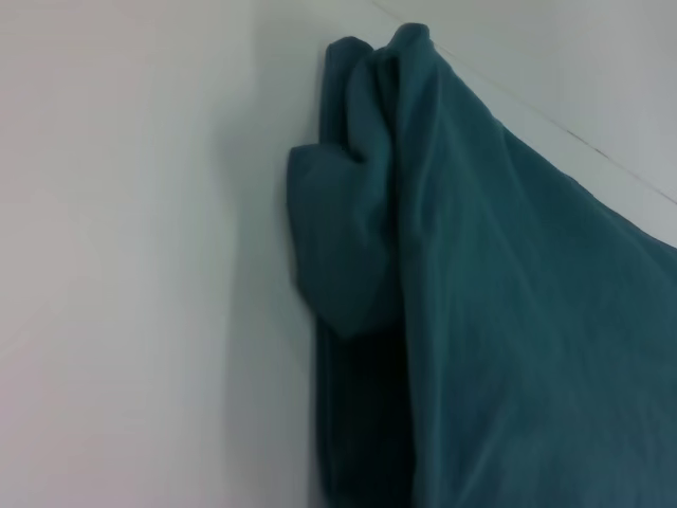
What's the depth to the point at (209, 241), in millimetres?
213 millimeters
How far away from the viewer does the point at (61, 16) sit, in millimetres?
214 millimeters
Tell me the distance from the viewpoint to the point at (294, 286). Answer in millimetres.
228 millimeters
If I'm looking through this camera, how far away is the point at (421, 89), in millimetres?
249 millimeters
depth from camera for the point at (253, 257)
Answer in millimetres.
222 millimeters
